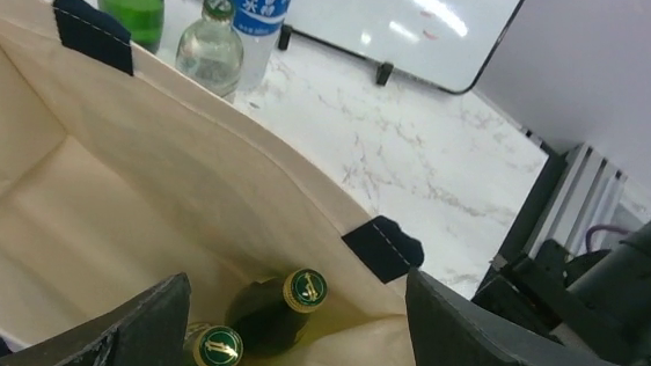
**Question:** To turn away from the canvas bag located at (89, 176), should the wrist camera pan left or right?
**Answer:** right

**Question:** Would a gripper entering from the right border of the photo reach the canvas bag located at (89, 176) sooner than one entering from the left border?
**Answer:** no

